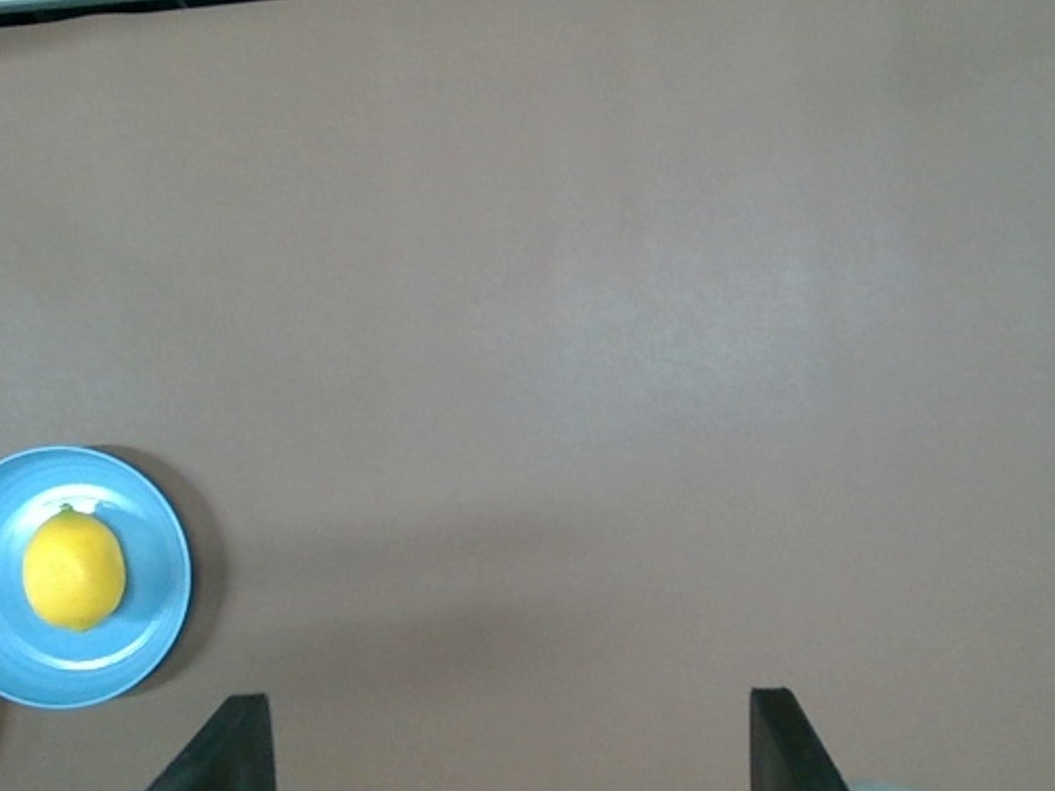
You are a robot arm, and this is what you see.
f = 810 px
### After spinning the image half a turn, is the lemon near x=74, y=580 on the left-hand side?
no

### If I'm setting the blue plate near x=32, y=664 down, will it need more room than the lemon?
yes

### Claim one: the blue plate near x=32, y=664 is bigger than the lemon. Claim two: the lemon is bigger than the blue plate near x=32, y=664. Which claim is true, claim two or claim one?
claim one

